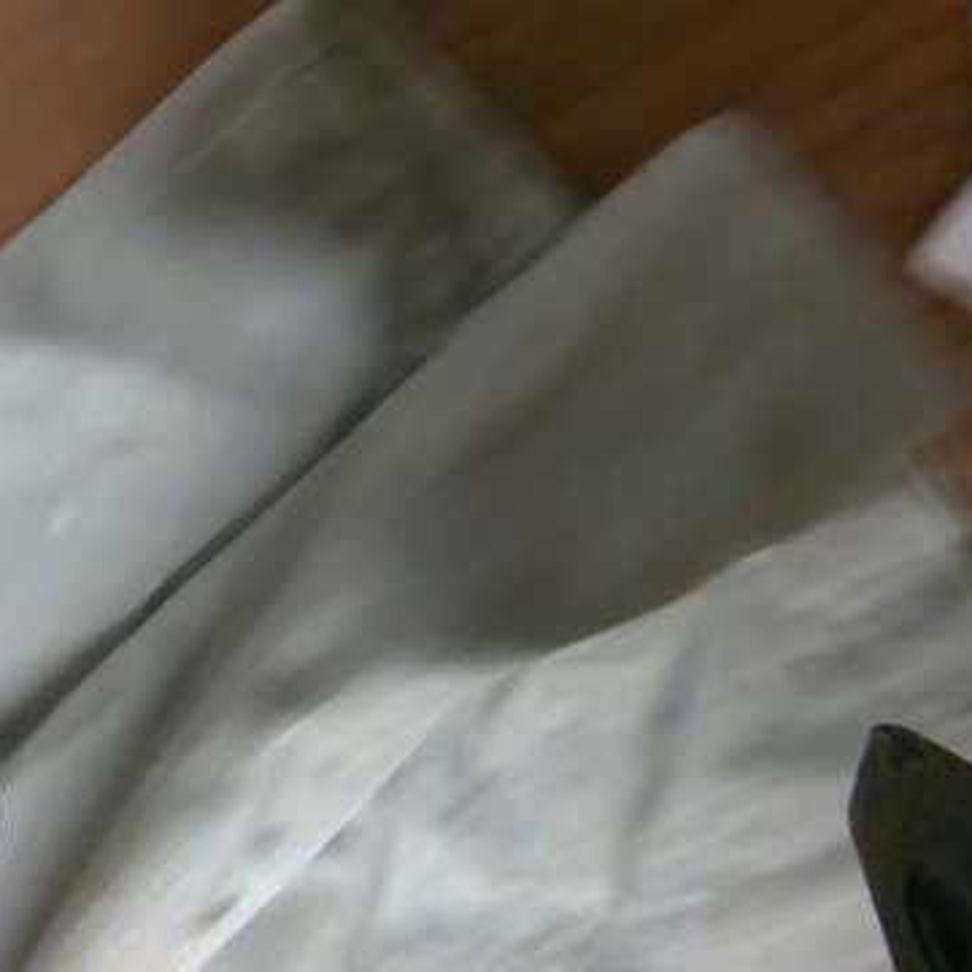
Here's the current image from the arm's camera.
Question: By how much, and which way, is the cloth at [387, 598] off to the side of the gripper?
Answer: 0.6 cm left

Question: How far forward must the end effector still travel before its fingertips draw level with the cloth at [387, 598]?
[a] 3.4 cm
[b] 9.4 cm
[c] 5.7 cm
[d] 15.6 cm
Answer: [c]

